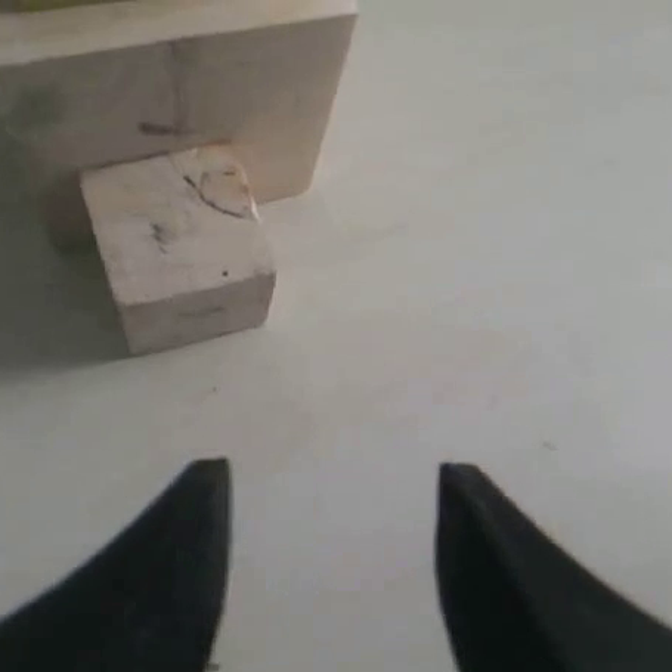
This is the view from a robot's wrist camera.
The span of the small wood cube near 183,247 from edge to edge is 38 mm.
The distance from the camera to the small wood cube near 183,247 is 177 mm.
